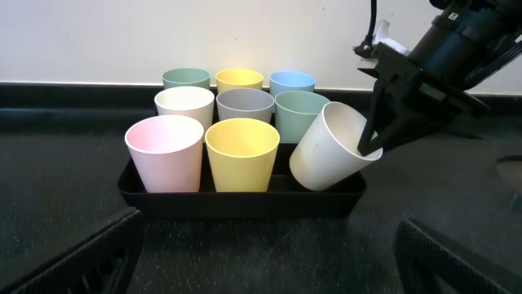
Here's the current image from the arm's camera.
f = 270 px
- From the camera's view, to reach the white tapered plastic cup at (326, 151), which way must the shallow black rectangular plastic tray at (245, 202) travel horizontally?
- Right
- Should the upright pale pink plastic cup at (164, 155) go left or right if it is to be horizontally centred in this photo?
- Right
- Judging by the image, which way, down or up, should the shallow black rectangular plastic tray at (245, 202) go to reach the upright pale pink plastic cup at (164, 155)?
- Up
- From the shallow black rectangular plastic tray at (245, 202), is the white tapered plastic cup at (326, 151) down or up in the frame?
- Up
